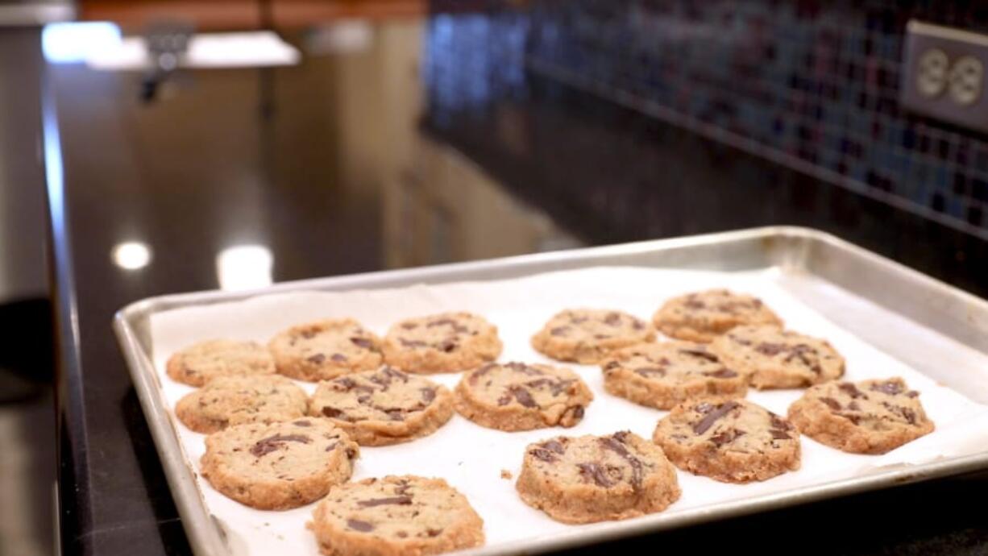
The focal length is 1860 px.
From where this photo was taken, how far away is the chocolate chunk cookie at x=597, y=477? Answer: 78.6cm
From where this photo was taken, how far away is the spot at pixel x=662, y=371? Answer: 91.9cm
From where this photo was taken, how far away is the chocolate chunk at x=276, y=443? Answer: 82.2cm
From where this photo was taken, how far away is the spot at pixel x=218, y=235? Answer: 116.2cm
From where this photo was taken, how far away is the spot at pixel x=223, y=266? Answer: 110.1cm
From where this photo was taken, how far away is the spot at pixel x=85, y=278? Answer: 106.7cm
